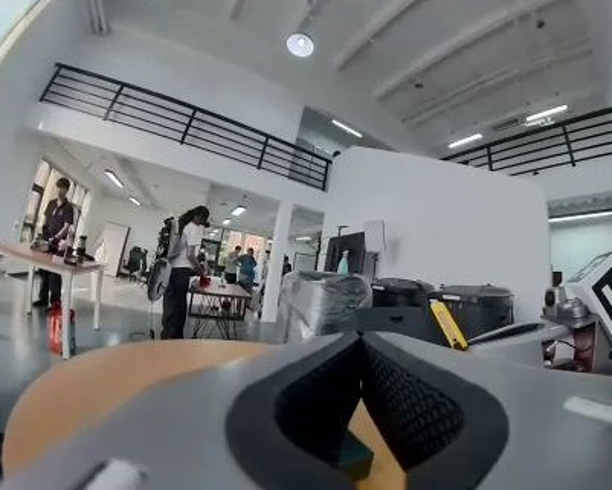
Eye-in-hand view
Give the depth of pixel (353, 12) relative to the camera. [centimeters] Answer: 339.3 cm.
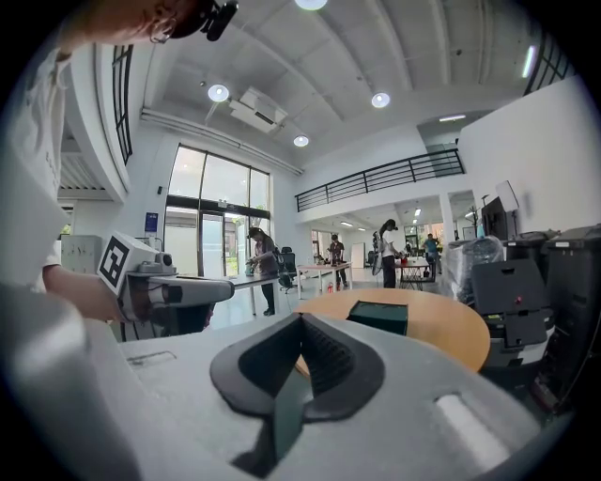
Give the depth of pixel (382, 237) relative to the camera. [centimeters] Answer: 259.6 cm.
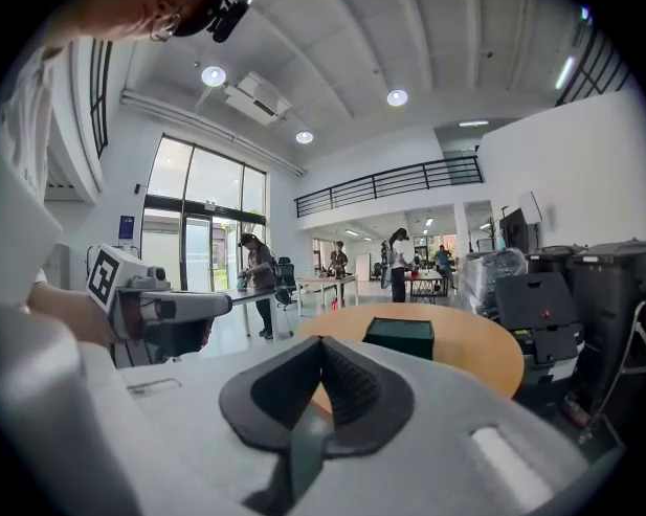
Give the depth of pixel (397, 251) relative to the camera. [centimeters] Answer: 269.2 cm.
